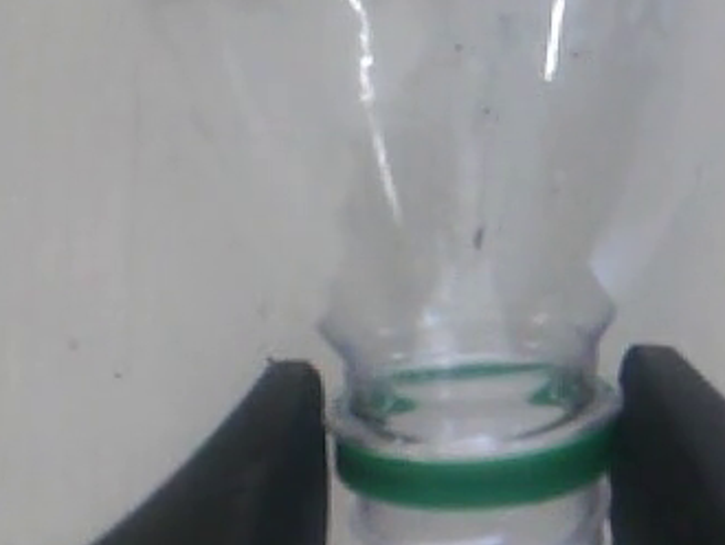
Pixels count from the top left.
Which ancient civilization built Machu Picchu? The Inca
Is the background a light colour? Yes, the background is a pale grey.
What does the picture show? It shows a transparent bottle with a green neck ring between two dark gripper fingers, against a pale surface.
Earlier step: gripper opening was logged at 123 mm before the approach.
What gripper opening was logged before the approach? It was logged at 123 mm.
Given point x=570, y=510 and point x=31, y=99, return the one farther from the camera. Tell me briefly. It's point x=31, y=99.
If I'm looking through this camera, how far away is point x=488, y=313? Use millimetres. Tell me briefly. Point x=488, y=313 sits about 129mm away.
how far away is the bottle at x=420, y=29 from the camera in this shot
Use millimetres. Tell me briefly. It's 128mm away.
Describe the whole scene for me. A clear plastic bottle with a green ring around its neck is between two dark gripper fingers at the bottom of the view. The bottle's body widens toward the top of the frame. Behind it is a plain, pale grey surface with a few small dark specks.
